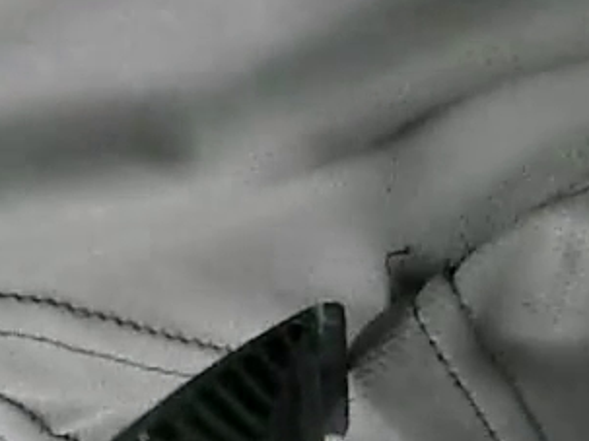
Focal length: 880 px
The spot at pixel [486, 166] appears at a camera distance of 4.8 inches.
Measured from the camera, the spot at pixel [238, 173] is 4.9 inches away.
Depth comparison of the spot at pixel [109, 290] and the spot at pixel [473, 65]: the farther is the spot at pixel [109, 290].
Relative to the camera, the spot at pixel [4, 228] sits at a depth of 5.1 inches.
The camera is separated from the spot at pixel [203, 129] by 4.8 inches.
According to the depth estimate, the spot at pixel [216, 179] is 4.9 inches from the camera.
